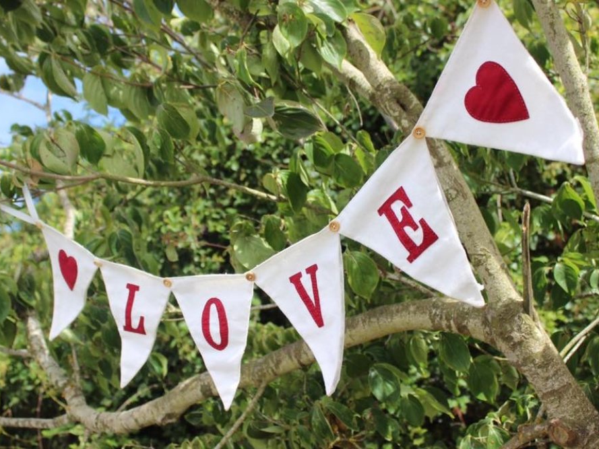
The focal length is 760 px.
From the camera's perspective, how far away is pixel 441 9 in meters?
3.19

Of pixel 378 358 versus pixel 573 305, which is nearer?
pixel 378 358

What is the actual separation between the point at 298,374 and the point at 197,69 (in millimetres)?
874

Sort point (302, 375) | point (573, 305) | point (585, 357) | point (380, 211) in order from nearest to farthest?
point (380, 211), point (585, 357), point (302, 375), point (573, 305)

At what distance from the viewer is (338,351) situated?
4.60 feet

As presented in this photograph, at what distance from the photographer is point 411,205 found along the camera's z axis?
1305 millimetres

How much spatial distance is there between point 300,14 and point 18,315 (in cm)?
140

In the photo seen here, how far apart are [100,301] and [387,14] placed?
1.30 metres

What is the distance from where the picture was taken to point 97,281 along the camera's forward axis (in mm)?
2063

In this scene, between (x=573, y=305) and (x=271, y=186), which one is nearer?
(x=271, y=186)

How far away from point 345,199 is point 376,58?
0.37 metres

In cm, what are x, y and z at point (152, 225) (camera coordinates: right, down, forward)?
(-59, 0, 307)

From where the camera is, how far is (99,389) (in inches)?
140

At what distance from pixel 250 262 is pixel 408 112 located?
462 millimetres

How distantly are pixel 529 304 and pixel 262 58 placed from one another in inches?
29.5

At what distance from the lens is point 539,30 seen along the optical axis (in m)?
2.94

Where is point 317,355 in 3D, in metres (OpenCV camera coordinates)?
(0.03, 0.25, 1.43)

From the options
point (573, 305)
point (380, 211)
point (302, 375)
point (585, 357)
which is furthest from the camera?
point (573, 305)

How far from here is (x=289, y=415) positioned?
186cm

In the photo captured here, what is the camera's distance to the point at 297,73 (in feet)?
5.51

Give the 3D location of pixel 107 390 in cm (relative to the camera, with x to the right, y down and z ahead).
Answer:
(-59, 51, 233)

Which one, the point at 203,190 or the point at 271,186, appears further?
the point at 203,190

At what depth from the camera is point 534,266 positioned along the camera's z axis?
1810 mm
